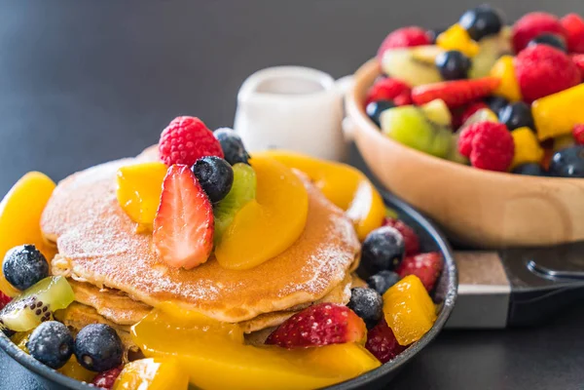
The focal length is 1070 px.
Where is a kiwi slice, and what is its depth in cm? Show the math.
Position in the image: (235, 198)
Edge pixels: (215, 242), (250, 167)
Size in the image = √((250 − 215)² + (242 − 167)²) = 83 px
True size ≈ 2.9 cm
Distance = focal length × true size / size in the image = 1070 × 2.9 / 83 = 37.4 cm
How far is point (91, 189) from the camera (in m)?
0.401
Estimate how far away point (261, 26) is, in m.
0.697
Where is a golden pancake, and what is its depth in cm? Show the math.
Position in the image: (201, 286)
Edge pixels: (41, 227), (345, 277)
Size in the image = √((345 − 41)² + (277 − 227)²) = 308 px
True size ≈ 10.6 cm
Distance = focal length × true size / size in the image = 1070 × 10.6 / 308 = 36.8 cm
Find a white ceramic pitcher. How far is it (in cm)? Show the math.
Position in the image: (293, 111)
Edge pixels: (237, 101), (342, 120)
Size in the image = √((342 − 237)² + (120 − 101)²) = 107 px
True size ≈ 5.1 cm
Distance = focal length × true size / size in the image = 1070 × 5.1 / 107 = 51.0 cm
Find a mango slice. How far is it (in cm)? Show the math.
Position in the image: (340, 188)
Edge pixels: (268, 151), (383, 218)
Size in the image = √((383 − 268)² + (218 − 151)²) = 133 px
True size ≈ 5.6 cm
Distance = focal length × true size / size in the image = 1070 × 5.6 / 133 = 45.1 cm
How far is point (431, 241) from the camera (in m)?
0.425
